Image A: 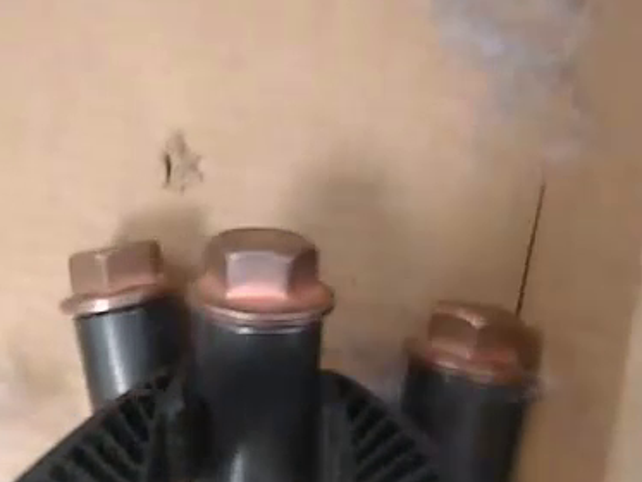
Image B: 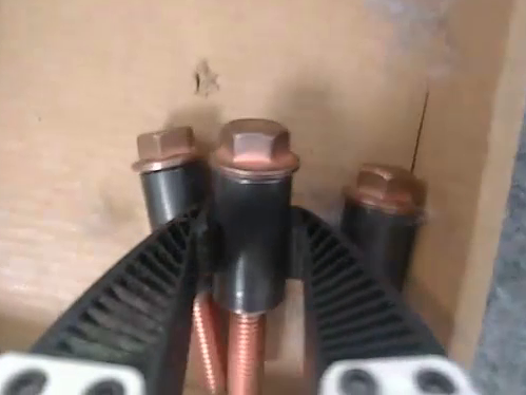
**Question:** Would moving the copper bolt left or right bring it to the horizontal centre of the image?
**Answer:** Left

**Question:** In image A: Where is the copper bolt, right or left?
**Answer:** Right

